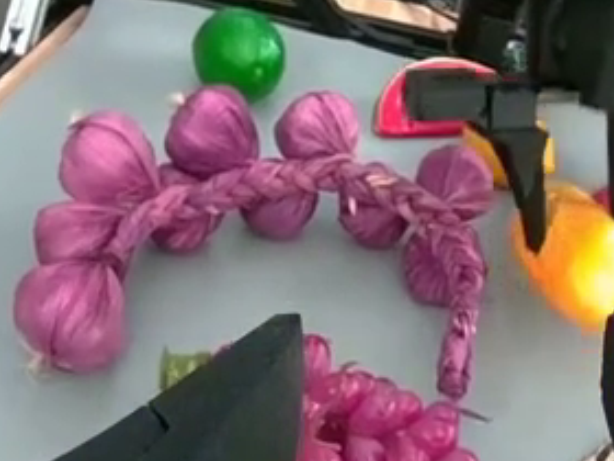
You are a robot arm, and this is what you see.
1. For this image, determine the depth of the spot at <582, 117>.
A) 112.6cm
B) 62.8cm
B
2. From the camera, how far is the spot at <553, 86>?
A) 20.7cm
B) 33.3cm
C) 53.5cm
B
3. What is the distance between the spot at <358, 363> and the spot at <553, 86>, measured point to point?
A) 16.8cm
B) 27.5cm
A
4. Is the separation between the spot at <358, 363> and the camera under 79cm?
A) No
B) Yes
B
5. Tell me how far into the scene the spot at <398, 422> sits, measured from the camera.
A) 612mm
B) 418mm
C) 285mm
C
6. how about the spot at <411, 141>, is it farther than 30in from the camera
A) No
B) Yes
A
